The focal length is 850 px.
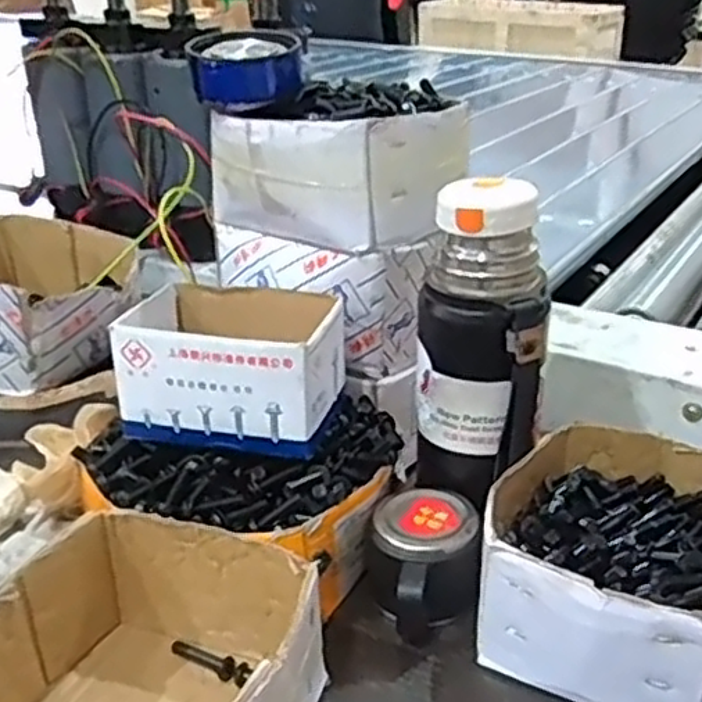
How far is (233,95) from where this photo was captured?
1.766ft

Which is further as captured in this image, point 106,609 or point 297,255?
point 297,255

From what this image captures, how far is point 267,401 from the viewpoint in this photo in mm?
471

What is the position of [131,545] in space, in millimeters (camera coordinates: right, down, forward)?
(-120, 107, 469)

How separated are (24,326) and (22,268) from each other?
17.3 centimetres

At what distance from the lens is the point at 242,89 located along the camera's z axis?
53.8 cm

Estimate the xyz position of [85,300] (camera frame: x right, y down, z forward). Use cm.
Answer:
(-18.4, -3.4, 61.2)

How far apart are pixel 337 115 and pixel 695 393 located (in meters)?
0.323

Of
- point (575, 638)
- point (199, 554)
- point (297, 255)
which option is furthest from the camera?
point (297, 255)

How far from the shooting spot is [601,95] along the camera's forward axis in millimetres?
2094

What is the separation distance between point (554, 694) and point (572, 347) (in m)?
0.308

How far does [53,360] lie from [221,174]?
0.580ft

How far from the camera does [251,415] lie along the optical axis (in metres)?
0.476

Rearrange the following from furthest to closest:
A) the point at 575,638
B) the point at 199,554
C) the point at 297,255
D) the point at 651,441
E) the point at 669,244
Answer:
1. the point at 669,244
2. the point at 297,255
3. the point at 651,441
4. the point at 199,554
5. the point at 575,638

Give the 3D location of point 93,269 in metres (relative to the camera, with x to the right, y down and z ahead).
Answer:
(-0.207, -0.065, 0.716)

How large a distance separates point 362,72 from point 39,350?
1.765 metres

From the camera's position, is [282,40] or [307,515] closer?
[307,515]

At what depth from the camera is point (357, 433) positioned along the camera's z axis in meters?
0.531

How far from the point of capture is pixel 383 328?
0.562 metres

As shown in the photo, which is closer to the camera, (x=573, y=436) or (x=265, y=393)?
(x=265, y=393)

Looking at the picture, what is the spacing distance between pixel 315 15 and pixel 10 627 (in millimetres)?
2568

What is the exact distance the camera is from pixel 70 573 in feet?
1.444

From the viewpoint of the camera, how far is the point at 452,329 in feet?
1.567
